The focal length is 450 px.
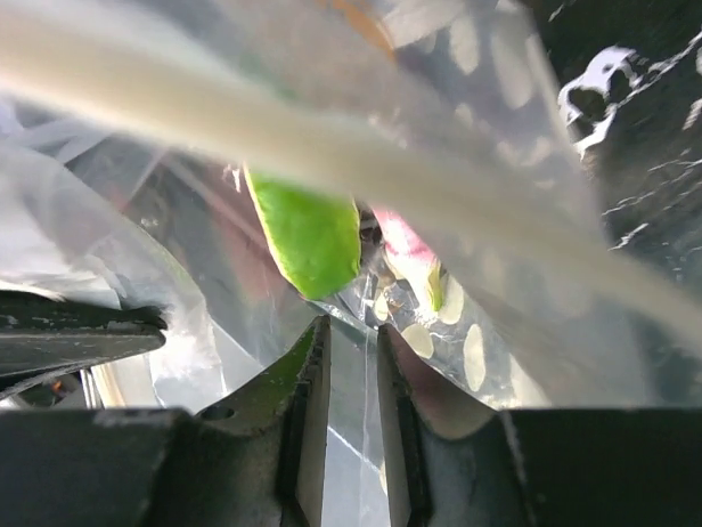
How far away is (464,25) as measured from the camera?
0.187 metres

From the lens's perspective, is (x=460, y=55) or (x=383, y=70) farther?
(x=383, y=70)

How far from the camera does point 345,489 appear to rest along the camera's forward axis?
1.555 ft

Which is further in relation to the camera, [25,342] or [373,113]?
[373,113]

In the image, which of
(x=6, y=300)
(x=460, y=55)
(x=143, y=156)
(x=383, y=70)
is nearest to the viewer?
(x=6, y=300)

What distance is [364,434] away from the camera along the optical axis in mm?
395

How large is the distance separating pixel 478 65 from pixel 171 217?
0.964 ft

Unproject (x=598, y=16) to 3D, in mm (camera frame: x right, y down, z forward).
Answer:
(90, -90, 161)

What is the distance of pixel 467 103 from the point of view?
0.661 feet

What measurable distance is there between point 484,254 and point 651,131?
9.0cm

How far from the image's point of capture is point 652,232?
0.615ft

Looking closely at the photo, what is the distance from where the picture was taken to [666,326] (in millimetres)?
204

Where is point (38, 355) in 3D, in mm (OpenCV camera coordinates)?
(-69, 20, 98)

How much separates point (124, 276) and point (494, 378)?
0.779 ft

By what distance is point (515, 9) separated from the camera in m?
0.174

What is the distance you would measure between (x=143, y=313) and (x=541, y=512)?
0.100 m

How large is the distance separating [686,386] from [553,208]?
4.38 inches

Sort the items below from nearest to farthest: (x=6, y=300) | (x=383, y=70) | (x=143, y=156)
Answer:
(x=6, y=300), (x=383, y=70), (x=143, y=156)

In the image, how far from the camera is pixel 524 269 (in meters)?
0.227

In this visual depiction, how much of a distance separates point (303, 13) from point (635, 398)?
0.261 m

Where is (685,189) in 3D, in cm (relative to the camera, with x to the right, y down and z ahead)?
(13.2, -2.9, 17.3)

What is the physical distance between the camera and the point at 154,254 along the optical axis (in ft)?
0.355

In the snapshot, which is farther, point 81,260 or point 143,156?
point 143,156
